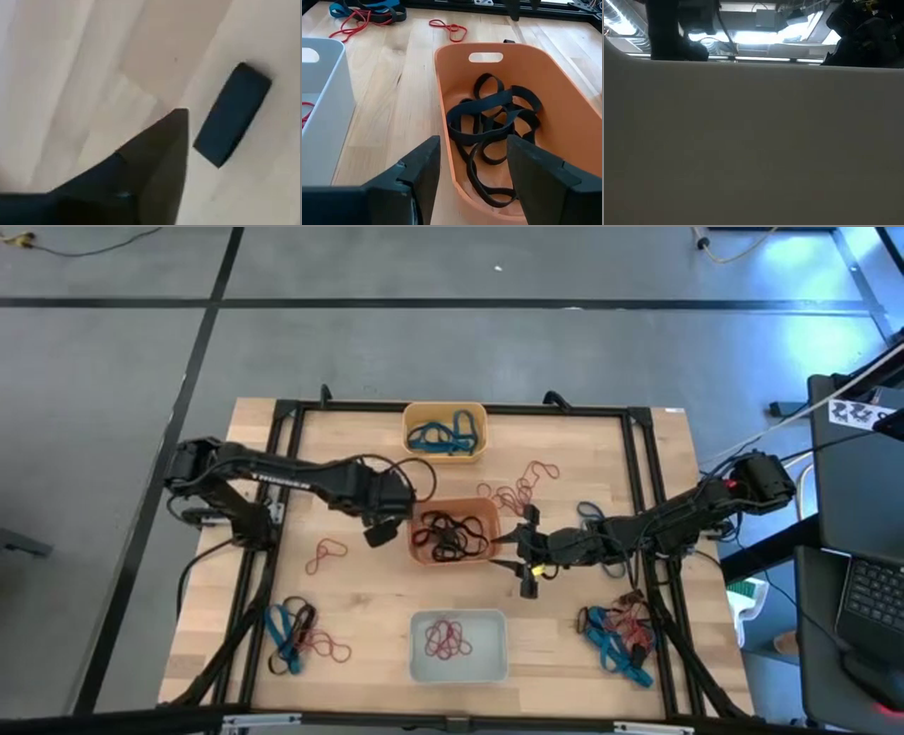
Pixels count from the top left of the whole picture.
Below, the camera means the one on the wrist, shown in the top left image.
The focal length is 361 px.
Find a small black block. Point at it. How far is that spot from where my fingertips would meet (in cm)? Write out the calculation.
Where the fingertips would meet: at (237, 129), depth ≈ 11.0 cm
Small black block: at (232, 113), depth ≈ 19.5 cm
Forward = object depth - fingertip depth = 19.5 - 11.0 = 8.5 cm
Right of the fingertips ≈ 0.5 cm
Down from the fingertips ≈ 0.6 cm
Straight-line distance = √(forward² + right² + down²) = √(8.5² + 0.5² + 0.6²) = 8.5 cm
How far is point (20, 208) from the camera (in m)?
0.035
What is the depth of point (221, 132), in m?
0.199
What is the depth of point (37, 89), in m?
0.255
